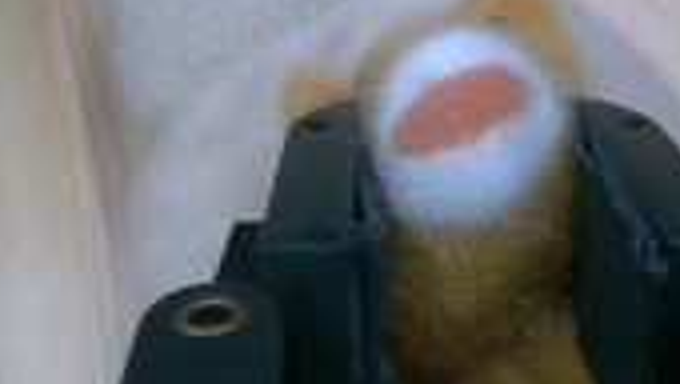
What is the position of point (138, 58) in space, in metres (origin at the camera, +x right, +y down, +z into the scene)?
(-0.031, -0.021, 0.136)

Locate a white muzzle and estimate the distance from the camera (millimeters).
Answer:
(458, 162), 85 millimeters

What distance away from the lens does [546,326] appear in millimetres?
88

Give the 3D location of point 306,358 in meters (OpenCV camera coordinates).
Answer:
(-0.003, 0.014, 0.074)

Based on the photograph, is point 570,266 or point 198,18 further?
point 198,18

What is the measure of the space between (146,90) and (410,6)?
42 millimetres

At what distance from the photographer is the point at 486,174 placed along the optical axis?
8.5 cm

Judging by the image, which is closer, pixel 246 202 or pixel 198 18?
pixel 246 202

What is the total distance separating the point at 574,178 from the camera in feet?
0.293

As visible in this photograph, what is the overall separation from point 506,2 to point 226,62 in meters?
0.040

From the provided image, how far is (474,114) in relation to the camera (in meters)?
0.087

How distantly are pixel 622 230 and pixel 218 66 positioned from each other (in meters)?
0.067

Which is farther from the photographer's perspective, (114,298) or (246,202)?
(114,298)

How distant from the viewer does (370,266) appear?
0.078m

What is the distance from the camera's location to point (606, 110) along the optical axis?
94 millimetres

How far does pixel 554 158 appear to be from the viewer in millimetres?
88

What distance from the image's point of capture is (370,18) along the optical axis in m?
0.119

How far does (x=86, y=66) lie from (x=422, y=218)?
4.72 inches
